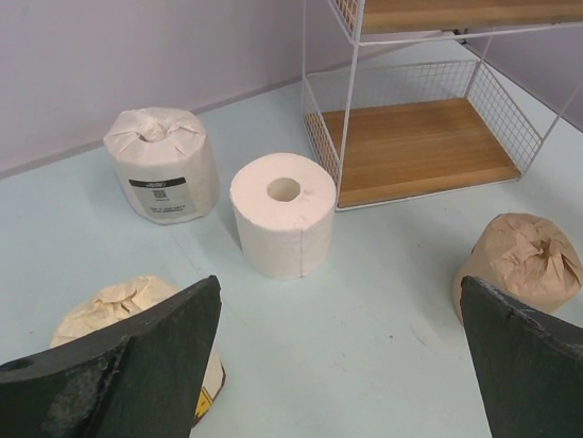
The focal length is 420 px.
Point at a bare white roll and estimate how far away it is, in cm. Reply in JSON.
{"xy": [281, 191], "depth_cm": 46.5}
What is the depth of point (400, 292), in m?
0.502
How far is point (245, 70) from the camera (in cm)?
68.1
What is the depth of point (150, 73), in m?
0.593
